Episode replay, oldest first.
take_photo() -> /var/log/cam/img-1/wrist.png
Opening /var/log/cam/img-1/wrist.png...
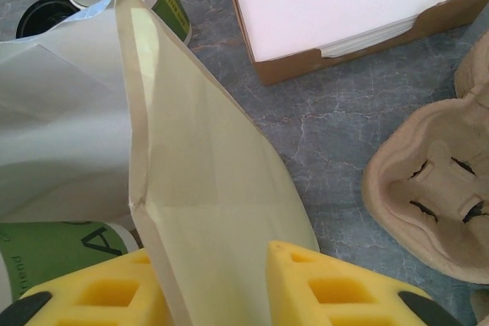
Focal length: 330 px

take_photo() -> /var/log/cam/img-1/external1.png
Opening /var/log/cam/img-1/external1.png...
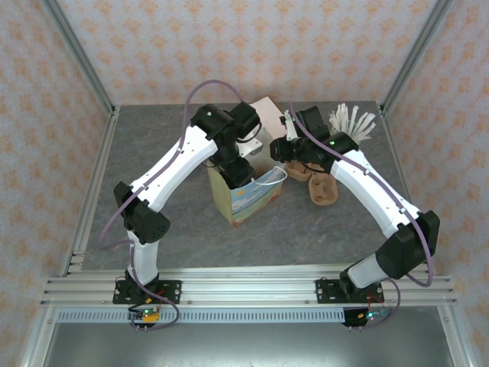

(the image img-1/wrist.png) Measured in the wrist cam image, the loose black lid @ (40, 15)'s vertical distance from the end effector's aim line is 1 in up.
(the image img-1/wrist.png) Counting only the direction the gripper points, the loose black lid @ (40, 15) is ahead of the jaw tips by 13 in.
